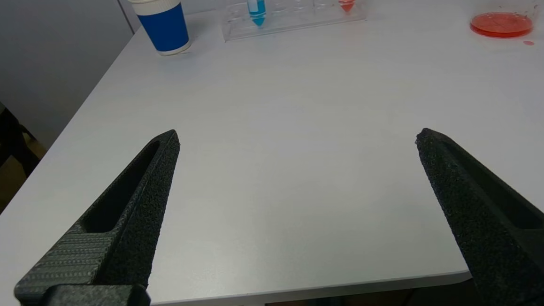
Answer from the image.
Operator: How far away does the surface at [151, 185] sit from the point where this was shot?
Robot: 94 mm
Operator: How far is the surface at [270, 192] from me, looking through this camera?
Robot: 268 mm
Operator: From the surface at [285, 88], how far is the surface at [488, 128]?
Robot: 221 mm
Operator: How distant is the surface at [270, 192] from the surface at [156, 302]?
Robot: 119 mm
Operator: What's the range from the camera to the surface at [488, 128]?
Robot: 283 mm
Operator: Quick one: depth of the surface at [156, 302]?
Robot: 215 mm
